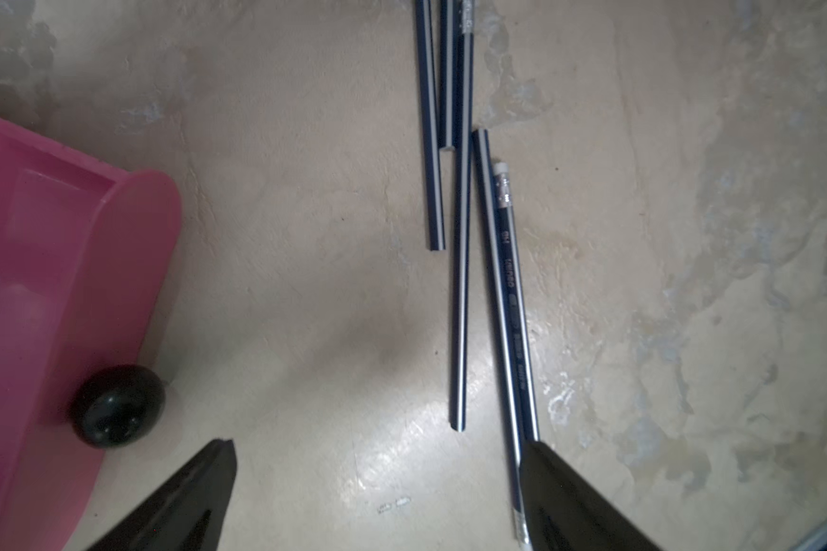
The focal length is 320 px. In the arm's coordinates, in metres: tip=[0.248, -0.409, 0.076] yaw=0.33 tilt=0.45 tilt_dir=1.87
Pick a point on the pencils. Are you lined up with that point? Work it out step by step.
Pencils: pixel (459, 295)
Where the gripper would land: (383, 388)
Gap right in the image ~ 0.035 m
Gap up in the image ~ 0.042 m
Image right, in the arm's axes = (cos(yaw), sin(yaw)) = (cos(0.33), sin(0.33)) = (0.946, 0.324)
Image up, in the arm's axes = (-sin(yaw), cos(yaw)) = (-0.324, 0.946)
Move = gap right * image right + gap up * image up = 0.035 * (0.946, 0.324) + 0.042 * (-0.324, 0.946) = (0.020, 0.051) m
Goal = tip + move = (0.248, -0.409) + (0.020, 0.051) = (0.268, -0.358) m
Distance to move = sqrt(0.020**2 + 0.051**2) = 0.055 m
Lined up (within 0.02 m)? 0.055 >= 0.02, so no
